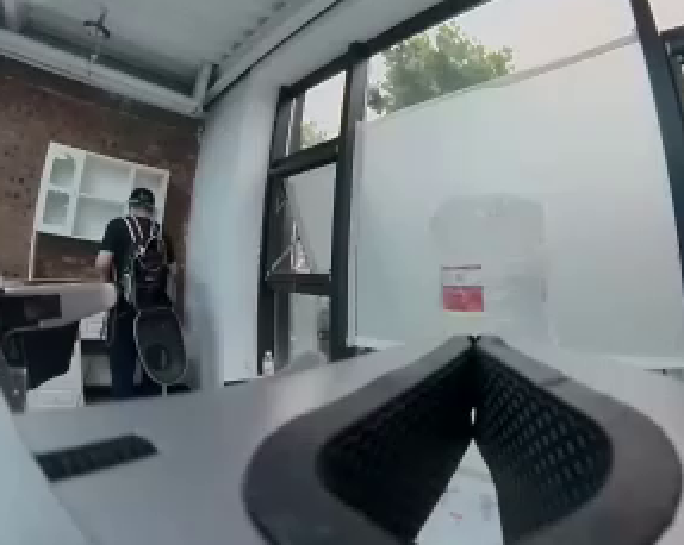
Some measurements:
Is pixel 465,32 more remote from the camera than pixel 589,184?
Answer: Yep
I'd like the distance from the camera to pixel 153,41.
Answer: 265 cm
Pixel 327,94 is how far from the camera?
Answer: 245 cm
